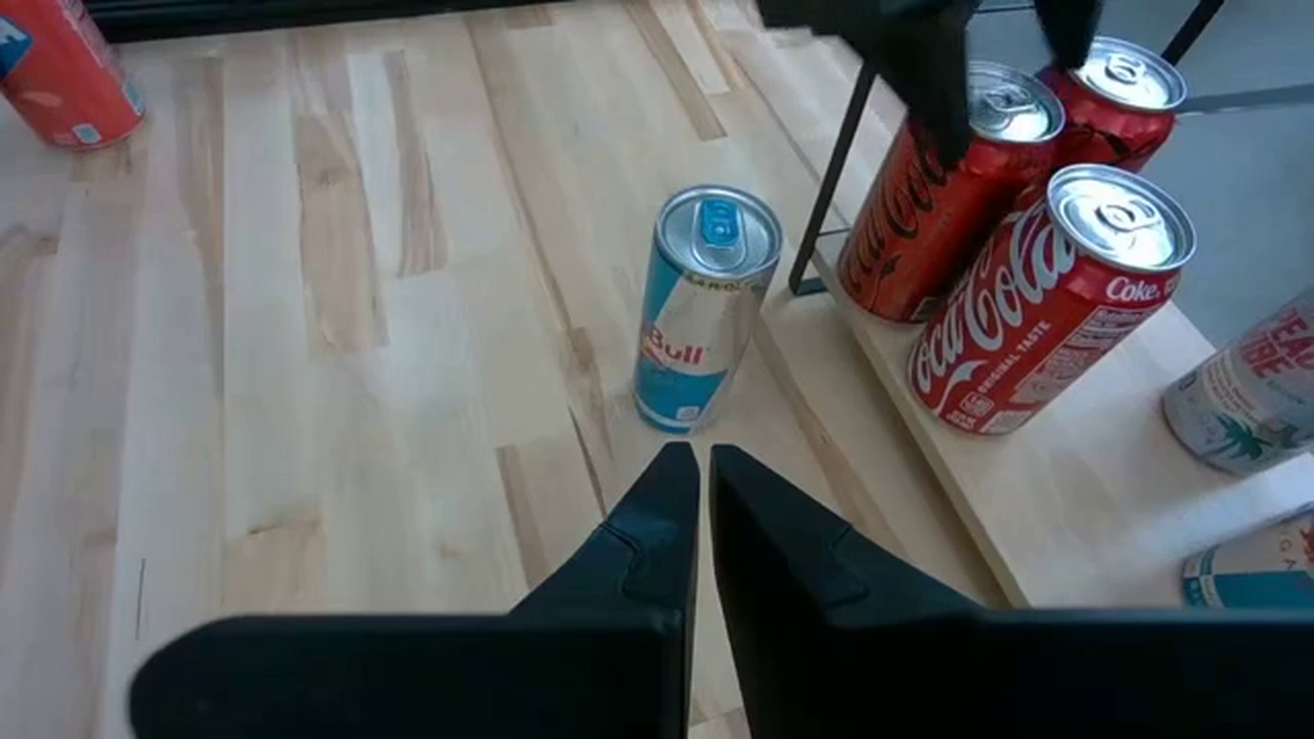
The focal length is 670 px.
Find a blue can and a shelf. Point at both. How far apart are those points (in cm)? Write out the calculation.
Blue can: at (705, 308), depth ≈ 27.3 cm
Shelf: at (1027, 503), depth ≈ 31.3 cm
Difference across the image ≈ 18.0 cm
Depth difference = 31.3 − 27.3 = 4.0 cm
Distance = √(difference across the image² + depth difference²) = √(18.0² + 4.0²) = 18.4 cm
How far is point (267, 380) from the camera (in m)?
0.36
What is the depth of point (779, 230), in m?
0.27
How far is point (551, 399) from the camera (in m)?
0.37
